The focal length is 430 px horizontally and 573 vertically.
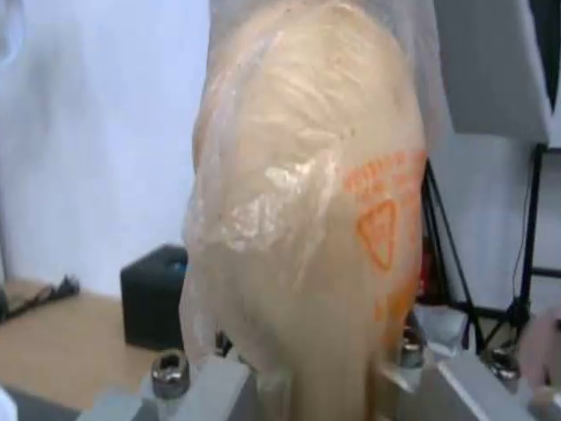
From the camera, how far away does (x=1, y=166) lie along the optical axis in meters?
0.887

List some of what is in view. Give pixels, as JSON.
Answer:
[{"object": "bagged bun", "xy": [307, 190]}]

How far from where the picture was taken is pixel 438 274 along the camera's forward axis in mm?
2624

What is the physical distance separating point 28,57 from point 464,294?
100.99 inches

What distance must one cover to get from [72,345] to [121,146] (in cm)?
27.8

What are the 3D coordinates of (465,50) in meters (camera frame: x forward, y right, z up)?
(1.633, 0.684, 0.444)

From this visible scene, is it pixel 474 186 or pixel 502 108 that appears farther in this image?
pixel 474 186

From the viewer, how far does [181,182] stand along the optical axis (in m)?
0.754

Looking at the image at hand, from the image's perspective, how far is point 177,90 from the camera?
28.54 inches

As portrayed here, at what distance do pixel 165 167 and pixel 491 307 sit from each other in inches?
101.74

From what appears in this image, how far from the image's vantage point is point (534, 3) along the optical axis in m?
1.400

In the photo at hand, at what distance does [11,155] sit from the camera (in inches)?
34.37

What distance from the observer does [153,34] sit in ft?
2.368

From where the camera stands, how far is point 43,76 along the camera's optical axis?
0.812m

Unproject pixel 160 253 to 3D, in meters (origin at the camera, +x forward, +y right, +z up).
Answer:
(0.716, -0.203, -0.054)

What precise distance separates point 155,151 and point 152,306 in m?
0.225

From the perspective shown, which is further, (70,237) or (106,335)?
(70,237)

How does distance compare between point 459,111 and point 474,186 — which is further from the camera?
point 474,186
